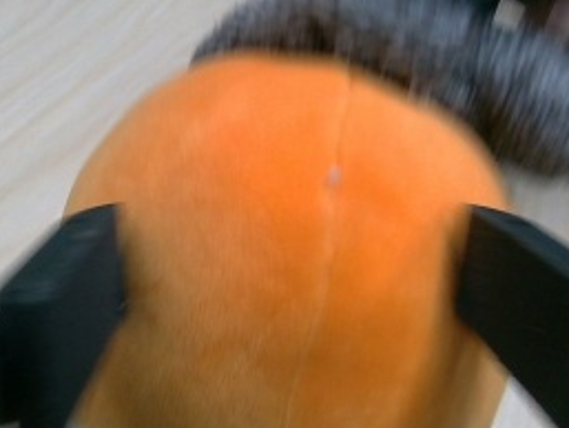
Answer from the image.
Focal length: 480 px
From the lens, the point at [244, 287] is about 9.0 centimetres away.
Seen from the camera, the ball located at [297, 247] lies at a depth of 9.3 centimetres.
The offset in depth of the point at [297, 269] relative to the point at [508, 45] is -5.1 centimetres.
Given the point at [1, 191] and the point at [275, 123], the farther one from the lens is the point at [1, 191].
